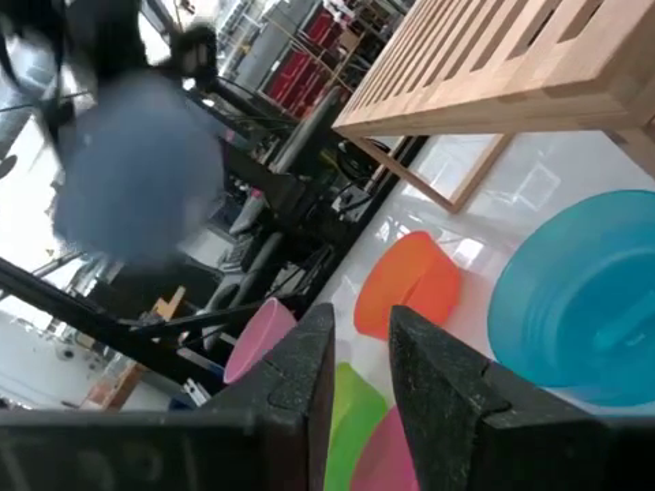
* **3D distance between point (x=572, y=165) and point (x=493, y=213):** 9.0 cm
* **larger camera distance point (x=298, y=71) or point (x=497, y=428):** point (x=298, y=71)
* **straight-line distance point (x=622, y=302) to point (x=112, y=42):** 42.1 cm
